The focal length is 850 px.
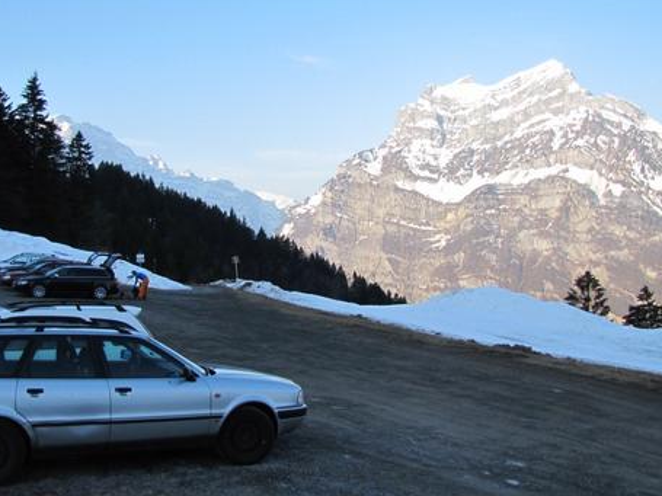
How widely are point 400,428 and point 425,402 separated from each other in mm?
2547

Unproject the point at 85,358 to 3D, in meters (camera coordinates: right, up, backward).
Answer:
(-2.49, -1.12, -8.48)

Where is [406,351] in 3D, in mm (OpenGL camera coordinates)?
(1901, -2607, -21499)

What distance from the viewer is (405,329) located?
26760 millimetres

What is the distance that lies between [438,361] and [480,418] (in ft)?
22.6

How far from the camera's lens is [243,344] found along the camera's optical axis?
21.2m

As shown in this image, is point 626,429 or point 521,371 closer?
point 626,429

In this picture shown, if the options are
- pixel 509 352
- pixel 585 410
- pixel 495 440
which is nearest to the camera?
pixel 495 440

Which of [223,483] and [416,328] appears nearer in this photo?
[223,483]

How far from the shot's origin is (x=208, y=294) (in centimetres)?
4239

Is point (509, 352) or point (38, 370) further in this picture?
point (509, 352)

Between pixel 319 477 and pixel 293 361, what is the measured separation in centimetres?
965

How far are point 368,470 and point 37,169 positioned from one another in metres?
70.6

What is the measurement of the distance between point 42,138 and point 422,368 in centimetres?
6494

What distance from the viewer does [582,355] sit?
22.6 m

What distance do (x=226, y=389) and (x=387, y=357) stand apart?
11385 mm

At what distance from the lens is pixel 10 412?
7919mm

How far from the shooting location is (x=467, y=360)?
20377 mm

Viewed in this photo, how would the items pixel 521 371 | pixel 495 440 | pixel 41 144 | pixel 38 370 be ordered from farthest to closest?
pixel 41 144, pixel 521 371, pixel 495 440, pixel 38 370

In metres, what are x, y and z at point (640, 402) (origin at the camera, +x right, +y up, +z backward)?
(5.62, -2.80, -15.72)

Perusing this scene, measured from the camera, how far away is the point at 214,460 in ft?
30.2

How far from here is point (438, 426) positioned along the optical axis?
39.3 feet

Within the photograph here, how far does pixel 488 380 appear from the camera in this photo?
17149 millimetres
